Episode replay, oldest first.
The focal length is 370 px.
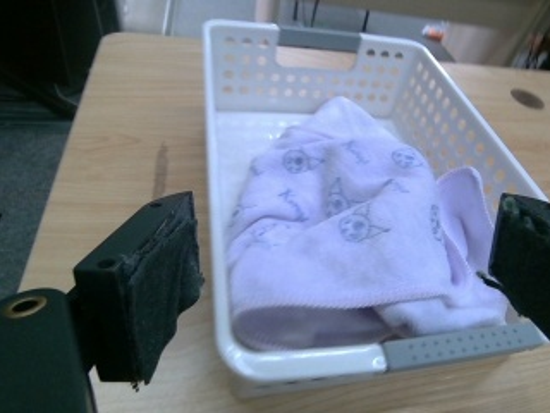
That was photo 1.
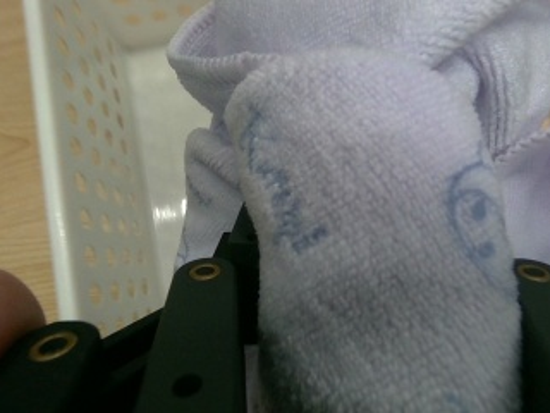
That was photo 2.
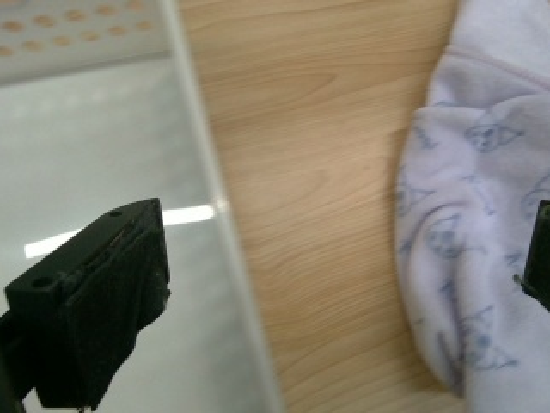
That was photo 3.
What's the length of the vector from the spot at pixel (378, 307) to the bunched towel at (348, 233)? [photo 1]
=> About 1.7in apart.
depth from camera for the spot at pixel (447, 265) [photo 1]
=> Maybe 7.6in.
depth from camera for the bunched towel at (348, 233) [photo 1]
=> About 7.9in.
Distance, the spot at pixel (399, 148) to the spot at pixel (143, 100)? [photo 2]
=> ~7.9in
